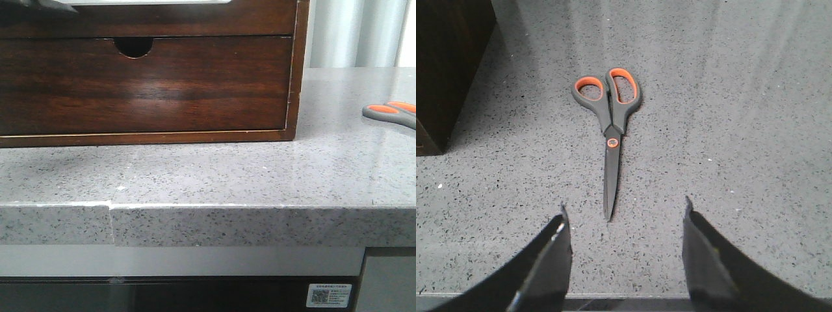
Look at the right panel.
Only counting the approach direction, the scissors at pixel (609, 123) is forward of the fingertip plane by 218 mm.
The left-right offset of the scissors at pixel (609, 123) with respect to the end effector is 15 mm to the left.
